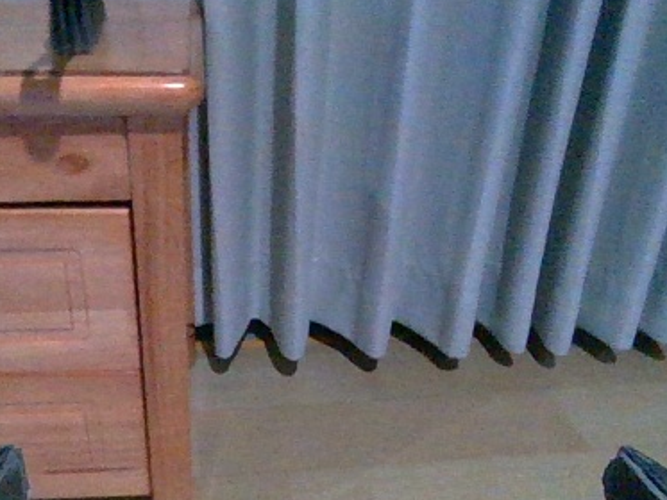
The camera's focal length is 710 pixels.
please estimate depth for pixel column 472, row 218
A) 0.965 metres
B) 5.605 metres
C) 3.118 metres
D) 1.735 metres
A) 0.965 metres
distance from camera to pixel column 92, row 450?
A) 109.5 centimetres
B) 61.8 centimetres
B) 61.8 centimetres
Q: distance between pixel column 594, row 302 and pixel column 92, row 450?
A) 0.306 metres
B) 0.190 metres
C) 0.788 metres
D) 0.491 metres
C) 0.788 metres
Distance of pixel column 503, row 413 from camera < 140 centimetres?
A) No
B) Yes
B) Yes
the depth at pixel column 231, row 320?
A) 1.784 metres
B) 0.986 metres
B) 0.986 metres
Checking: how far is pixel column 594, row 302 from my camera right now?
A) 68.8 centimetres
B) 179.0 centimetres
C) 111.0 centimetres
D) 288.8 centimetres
C) 111.0 centimetres
